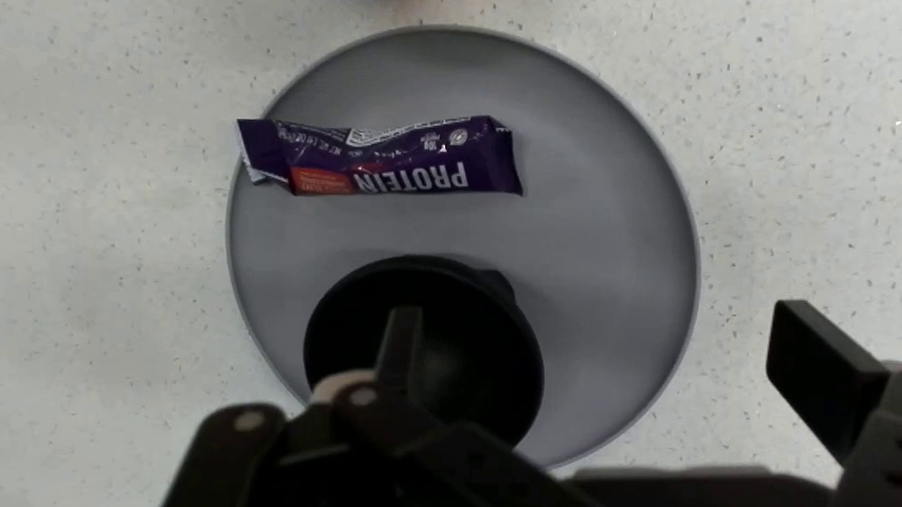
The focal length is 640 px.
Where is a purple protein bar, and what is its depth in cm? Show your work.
Pixel: (382, 159)
Edges: (244, 155), (513, 155)
Size in the image = 513 − 244 = 269 px
Physical size ≈ 14.4 cm
Distance from the camera = focal length × physical size ÷ size in the image = 640 × 14.4 ÷ 269 = 34.3 cm
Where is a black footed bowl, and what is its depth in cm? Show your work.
Pixel: (478, 380)
Edges: (318, 303), (542, 369)
Size in the image = √((542 − 318)² + (369 − 303)²) = 234 px
Physical size ≈ 11.3 cm
Distance from the camera = focal length × physical size ÷ size in the image = 640 × 11.3 ÷ 234 = 30.9 cm
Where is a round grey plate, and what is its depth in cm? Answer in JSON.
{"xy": [611, 238], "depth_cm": 34.3}
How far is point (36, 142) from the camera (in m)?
0.40
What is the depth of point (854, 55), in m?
0.29
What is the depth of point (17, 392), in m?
0.48
